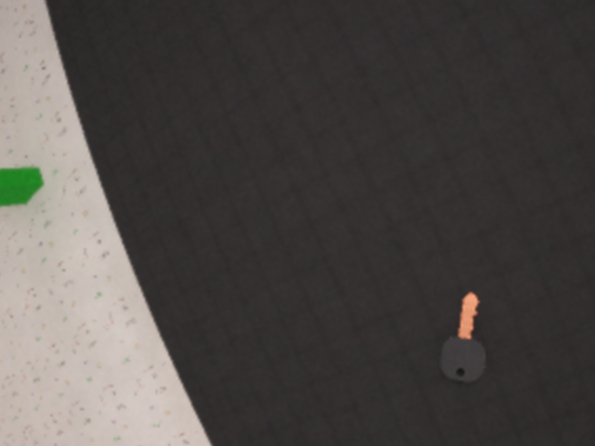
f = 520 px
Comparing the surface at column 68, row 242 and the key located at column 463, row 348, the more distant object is the surface at column 68, row 242.
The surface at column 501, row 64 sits 20.2cm from the camera.
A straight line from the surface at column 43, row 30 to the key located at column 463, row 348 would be 170.7cm long.
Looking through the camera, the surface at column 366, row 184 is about 23.3cm away.
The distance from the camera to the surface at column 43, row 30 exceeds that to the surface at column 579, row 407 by 130.0cm.
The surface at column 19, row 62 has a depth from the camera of 155.7cm.
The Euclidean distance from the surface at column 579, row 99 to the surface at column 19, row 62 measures 179.8cm.
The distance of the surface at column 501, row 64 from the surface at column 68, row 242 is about 149.0cm.
